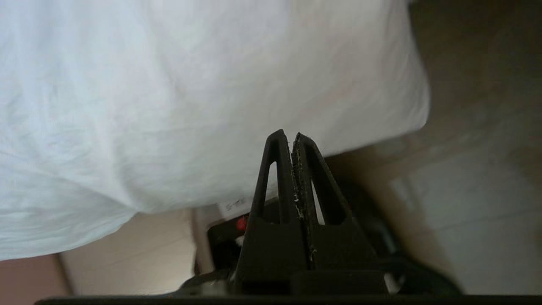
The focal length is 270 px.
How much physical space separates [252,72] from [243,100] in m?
0.024

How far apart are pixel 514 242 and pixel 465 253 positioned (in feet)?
0.324

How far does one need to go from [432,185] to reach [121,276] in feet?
5.152

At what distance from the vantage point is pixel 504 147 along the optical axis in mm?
592

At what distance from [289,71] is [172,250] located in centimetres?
120.3

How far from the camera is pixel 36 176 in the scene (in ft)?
1.570

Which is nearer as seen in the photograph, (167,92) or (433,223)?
(167,92)

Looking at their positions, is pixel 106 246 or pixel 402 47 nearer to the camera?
pixel 402 47

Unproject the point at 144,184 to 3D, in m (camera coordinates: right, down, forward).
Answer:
(-0.144, 0.037, 0.308)

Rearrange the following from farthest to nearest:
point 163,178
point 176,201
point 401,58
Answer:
point 176,201 > point 163,178 > point 401,58

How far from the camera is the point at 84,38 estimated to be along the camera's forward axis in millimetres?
197

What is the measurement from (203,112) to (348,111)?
11.6 centimetres

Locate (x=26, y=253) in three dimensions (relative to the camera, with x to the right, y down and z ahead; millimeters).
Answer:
(-802, 330, 890)

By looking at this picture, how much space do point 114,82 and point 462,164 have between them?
2.308ft

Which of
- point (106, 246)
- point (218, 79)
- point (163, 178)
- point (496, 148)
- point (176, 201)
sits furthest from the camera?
point (106, 246)

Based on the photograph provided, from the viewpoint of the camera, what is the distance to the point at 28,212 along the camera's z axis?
0.601 meters

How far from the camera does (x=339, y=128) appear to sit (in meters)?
0.239

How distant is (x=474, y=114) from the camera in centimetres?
60.5

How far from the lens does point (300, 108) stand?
0.214m

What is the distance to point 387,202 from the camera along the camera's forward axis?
72.8 cm

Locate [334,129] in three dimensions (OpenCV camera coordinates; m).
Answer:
(0.053, -0.020, 0.238)

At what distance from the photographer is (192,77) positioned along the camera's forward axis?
0.193 metres

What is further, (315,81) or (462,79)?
(462,79)
